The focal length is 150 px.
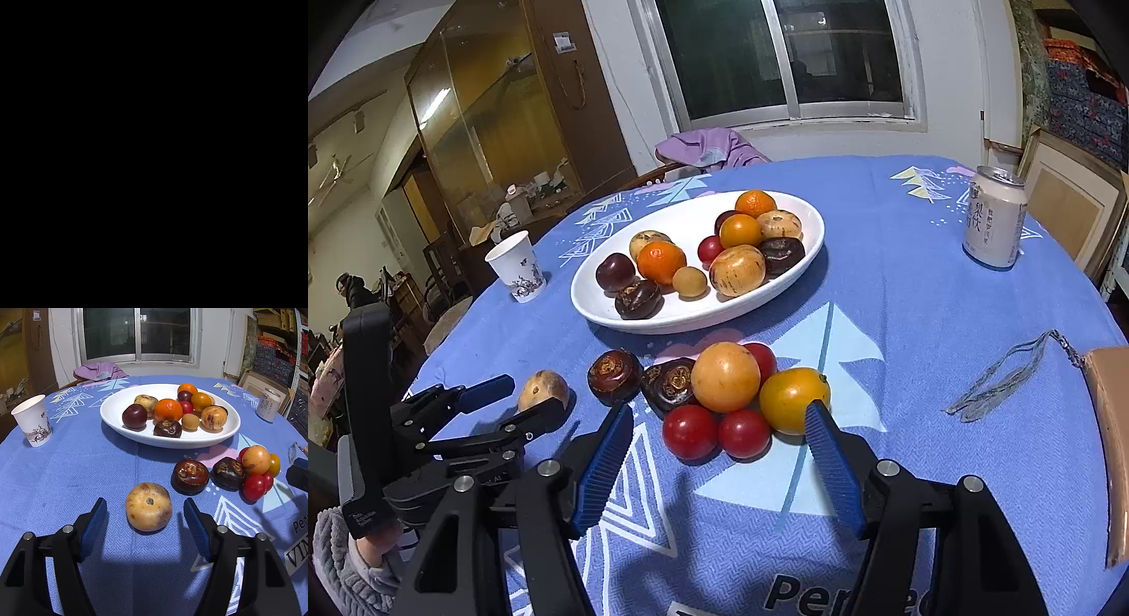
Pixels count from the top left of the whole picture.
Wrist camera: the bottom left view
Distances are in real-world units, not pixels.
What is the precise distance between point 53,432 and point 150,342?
4.480 feet

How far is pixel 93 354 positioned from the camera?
3.463ft

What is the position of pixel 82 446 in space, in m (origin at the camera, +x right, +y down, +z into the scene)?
(-0.112, -0.025, 0.208)

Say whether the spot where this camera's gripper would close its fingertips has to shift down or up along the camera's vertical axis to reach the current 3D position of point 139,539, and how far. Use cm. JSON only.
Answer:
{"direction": "down", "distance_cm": 3.4}

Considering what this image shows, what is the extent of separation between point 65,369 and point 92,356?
298mm

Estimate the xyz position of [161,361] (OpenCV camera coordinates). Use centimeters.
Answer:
(8.3, -94.6, 114.5)

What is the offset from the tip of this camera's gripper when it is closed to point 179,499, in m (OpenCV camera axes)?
(0.036, 0.003, 0.022)

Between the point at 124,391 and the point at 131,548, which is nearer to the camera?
the point at 131,548

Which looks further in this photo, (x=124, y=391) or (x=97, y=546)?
(x=124, y=391)

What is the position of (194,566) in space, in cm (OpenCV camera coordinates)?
(3.7, 9.1, 10.1)

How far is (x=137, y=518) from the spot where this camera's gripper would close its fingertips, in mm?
21

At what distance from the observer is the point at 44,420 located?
7.84 inches

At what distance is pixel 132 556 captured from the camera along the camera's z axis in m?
0.107

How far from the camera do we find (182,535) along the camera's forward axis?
0.123 meters

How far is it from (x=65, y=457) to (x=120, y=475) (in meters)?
0.095

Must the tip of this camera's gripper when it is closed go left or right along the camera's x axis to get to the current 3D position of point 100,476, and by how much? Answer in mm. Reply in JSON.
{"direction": "left", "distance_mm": 56}

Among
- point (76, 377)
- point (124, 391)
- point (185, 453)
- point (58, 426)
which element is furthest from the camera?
point (76, 377)

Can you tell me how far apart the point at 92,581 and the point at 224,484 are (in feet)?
0.554

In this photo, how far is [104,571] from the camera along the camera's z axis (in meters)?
0.094

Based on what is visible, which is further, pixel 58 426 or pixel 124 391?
pixel 124 391

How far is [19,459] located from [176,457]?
0.902ft

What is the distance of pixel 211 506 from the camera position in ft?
0.476

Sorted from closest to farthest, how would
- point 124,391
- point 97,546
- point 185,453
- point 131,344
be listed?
point 97,546 < point 185,453 < point 124,391 < point 131,344

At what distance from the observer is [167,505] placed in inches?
4.68

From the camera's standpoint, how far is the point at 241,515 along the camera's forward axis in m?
0.136

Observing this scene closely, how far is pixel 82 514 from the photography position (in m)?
0.086

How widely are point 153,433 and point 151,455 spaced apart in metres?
0.033
